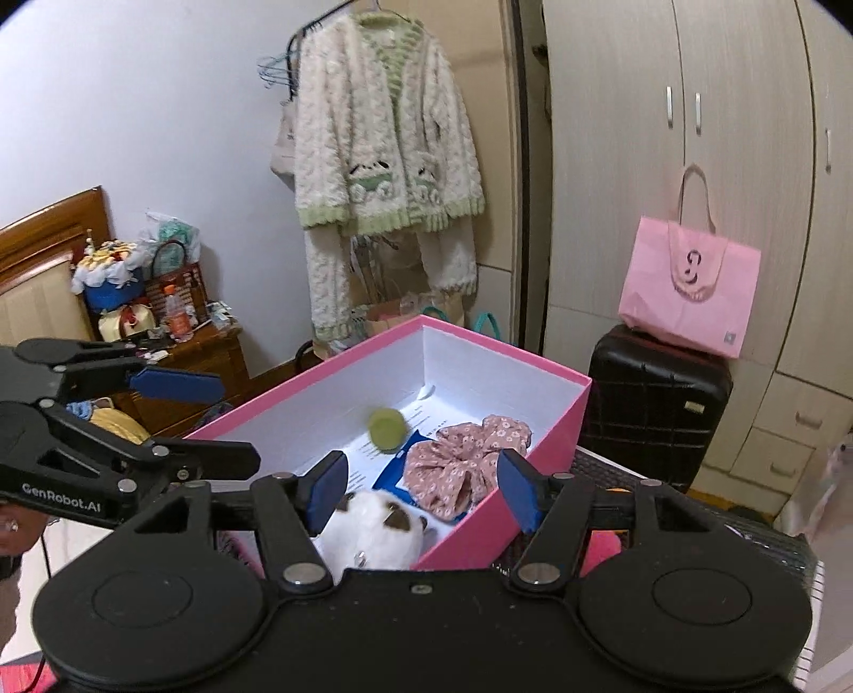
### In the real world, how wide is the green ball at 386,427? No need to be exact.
4cm

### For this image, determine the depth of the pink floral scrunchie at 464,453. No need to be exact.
34cm

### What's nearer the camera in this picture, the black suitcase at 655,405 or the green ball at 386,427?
the green ball

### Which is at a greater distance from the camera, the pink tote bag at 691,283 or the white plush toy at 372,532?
the pink tote bag

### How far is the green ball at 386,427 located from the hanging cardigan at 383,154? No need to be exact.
79cm

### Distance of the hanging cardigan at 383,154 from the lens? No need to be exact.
90cm

